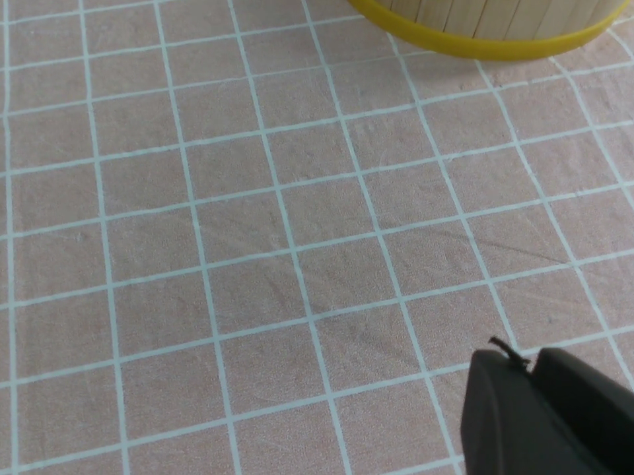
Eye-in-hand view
Out of the point at (258, 91) and the point at (45, 445), which one is the farther away?
a: the point at (45, 445)
b: the point at (258, 91)
b
Depth estimate for the point at (53, 31), please.
a: 37.8 centimeters
b: 17.7 centimeters
c: 25.9 centimeters
a
depth of the point at (119, 72)
a: 21.4 centimeters
b: 36.4 centimeters
b
Which is further off, the point at (139, 109) or the point at (479, 344)?
a: the point at (479, 344)
b: the point at (139, 109)
b
How far is the point at (148, 322) away from the point at (45, 445)?
a: 4.5 centimeters
b: 2.9 centimeters
c: 10.8 centimeters
d: 7.0 centimeters
d
